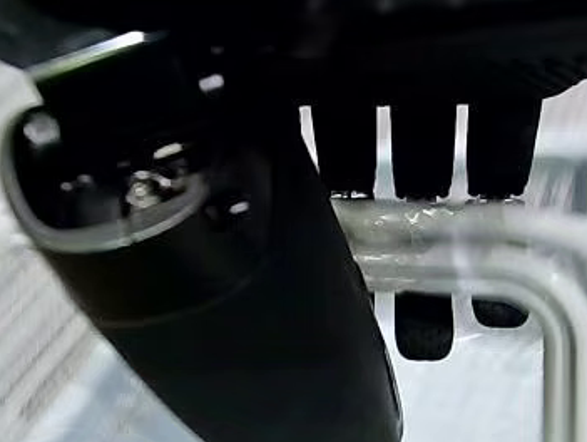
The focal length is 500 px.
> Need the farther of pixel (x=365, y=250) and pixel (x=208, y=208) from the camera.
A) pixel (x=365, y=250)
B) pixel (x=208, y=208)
A
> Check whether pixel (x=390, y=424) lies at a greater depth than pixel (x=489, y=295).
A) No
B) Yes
A
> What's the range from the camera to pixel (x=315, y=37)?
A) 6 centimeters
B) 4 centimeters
A
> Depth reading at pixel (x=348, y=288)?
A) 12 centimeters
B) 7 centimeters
B
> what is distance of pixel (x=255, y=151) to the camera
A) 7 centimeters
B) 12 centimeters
A
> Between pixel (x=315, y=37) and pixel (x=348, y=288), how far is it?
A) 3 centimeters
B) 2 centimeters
A
